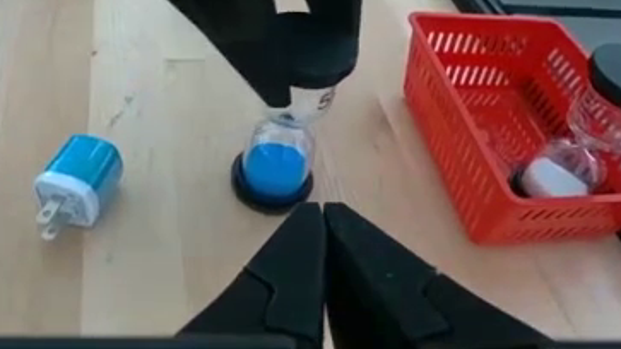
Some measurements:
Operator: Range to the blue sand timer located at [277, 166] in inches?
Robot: 11.0
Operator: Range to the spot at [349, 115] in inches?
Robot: 14.3
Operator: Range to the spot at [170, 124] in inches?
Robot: 12.8
